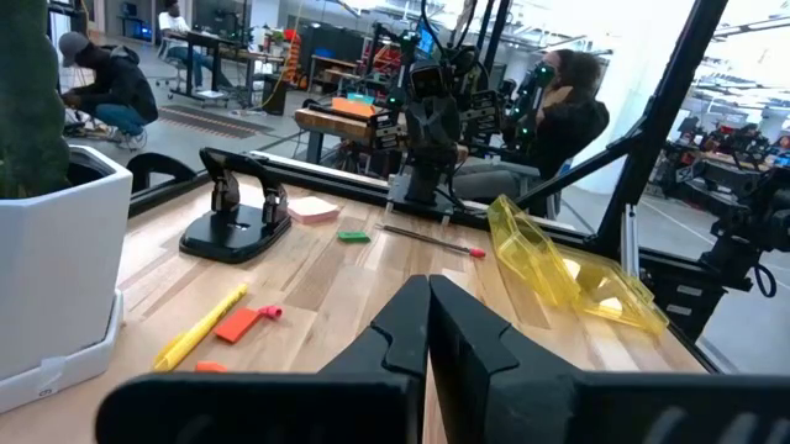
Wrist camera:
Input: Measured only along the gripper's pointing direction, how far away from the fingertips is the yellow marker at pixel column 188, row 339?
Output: 17.7 centimeters
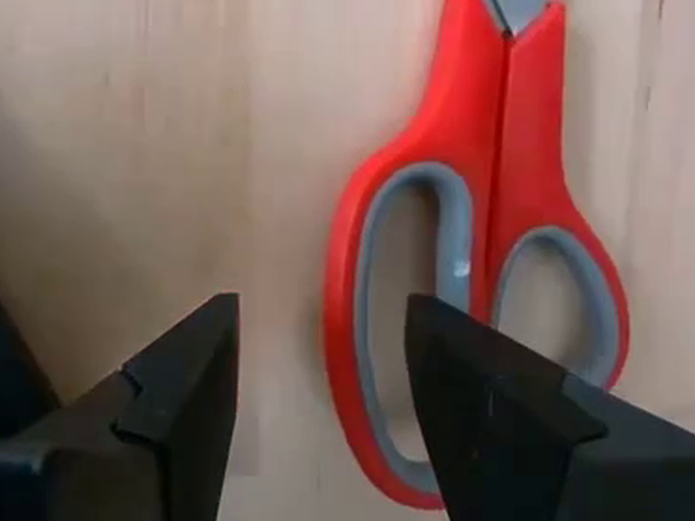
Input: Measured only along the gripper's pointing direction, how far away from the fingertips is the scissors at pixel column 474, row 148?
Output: 2.8 centimeters
